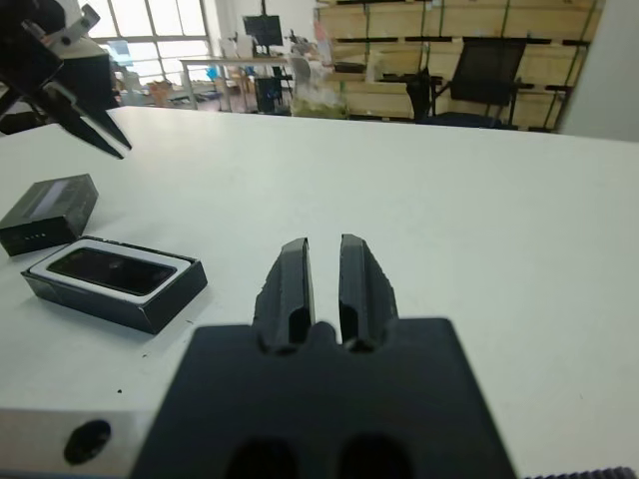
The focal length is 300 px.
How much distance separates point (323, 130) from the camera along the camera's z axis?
23.20 inches

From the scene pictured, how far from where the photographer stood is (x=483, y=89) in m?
2.108

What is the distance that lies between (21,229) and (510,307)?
14.67 inches

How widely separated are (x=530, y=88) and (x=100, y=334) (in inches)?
114.97

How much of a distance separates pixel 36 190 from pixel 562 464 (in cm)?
45.6

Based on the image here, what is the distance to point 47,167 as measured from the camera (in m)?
0.434

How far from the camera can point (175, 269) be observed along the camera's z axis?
190 mm

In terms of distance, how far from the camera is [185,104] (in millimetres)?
4014

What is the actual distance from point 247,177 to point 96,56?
7.226ft

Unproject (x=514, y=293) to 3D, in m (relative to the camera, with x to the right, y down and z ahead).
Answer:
(0.122, 0.025, 0.196)

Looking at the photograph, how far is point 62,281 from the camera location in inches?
7.13

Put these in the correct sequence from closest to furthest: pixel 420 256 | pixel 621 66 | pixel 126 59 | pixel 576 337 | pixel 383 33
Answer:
pixel 576 337, pixel 420 256, pixel 621 66, pixel 383 33, pixel 126 59

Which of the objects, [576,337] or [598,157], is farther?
[598,157]

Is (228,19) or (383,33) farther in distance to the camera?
(228,19)

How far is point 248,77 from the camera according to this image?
160.75 inches

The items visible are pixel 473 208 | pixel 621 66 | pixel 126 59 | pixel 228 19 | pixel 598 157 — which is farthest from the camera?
pixel 228 19

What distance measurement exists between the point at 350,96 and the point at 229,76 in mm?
2497

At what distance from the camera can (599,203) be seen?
0.305m

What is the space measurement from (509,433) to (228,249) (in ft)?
0.710

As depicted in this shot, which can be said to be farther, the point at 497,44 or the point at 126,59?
the point at 126,59

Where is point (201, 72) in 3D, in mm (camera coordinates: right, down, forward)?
(-1767, -2521, 4044)

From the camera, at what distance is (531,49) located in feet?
6.854

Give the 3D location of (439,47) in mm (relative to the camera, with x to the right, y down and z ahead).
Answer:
(867, -1649, 2325)
